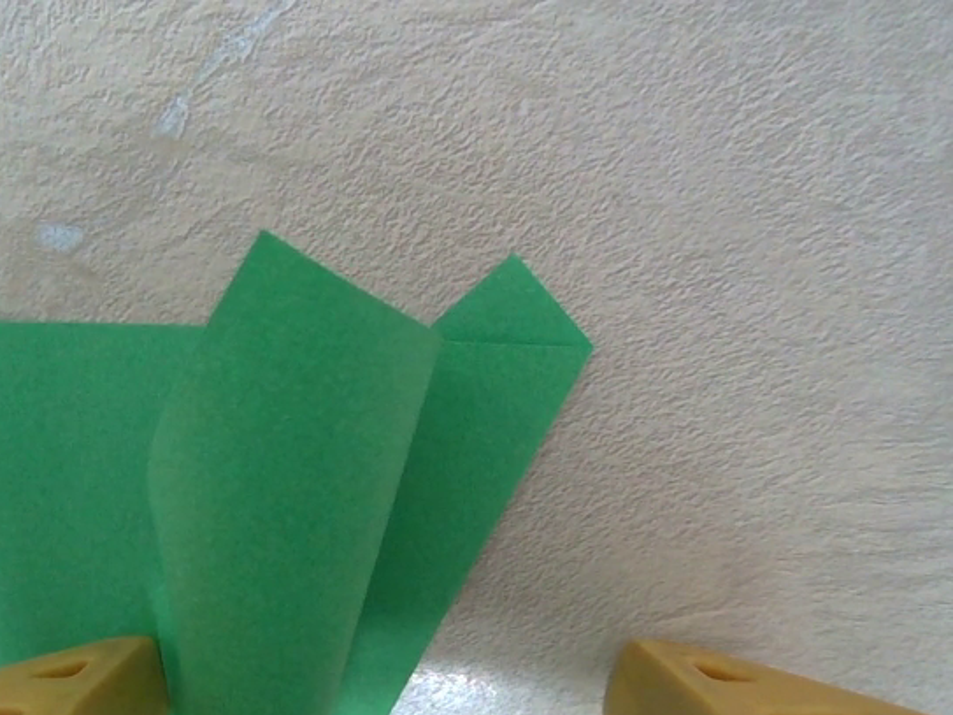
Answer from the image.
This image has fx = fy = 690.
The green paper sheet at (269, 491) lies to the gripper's left.
